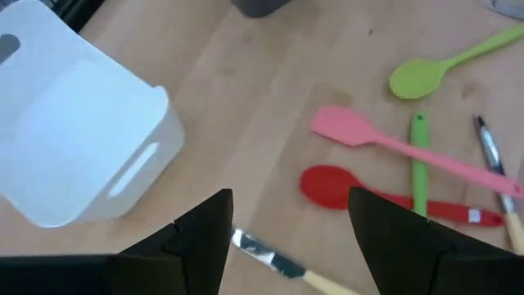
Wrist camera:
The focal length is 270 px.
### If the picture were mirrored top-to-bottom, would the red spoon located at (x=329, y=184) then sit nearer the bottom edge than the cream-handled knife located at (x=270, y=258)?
Yes.

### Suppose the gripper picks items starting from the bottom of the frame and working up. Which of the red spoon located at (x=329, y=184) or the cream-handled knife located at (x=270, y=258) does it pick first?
The cream-handled knife.

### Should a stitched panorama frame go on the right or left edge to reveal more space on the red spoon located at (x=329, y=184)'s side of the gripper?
Right.

